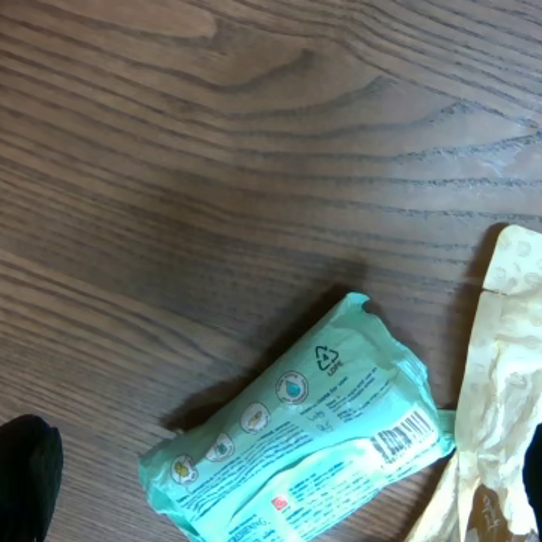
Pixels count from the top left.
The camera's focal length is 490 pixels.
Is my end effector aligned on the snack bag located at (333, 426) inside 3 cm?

No

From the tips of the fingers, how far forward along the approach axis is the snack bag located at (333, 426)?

7.5 cm

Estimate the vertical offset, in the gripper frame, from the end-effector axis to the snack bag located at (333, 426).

6.7 cm down

